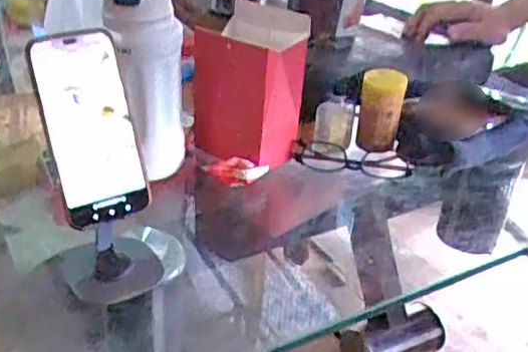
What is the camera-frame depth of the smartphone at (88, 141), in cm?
53.1
